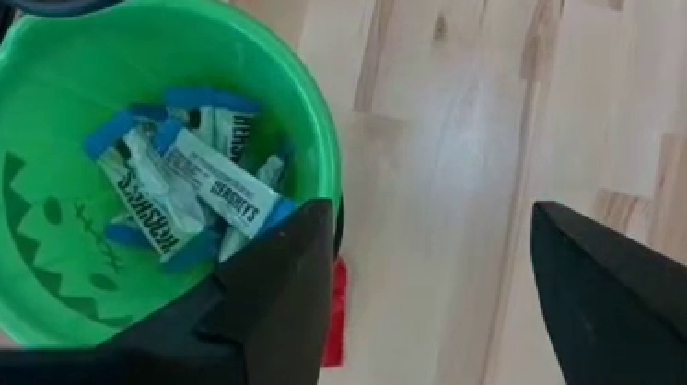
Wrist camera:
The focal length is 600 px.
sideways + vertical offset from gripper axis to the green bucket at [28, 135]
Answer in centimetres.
left 18 centimetres, then down 5 centimetres

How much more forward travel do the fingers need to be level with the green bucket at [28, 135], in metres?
0.17 metres

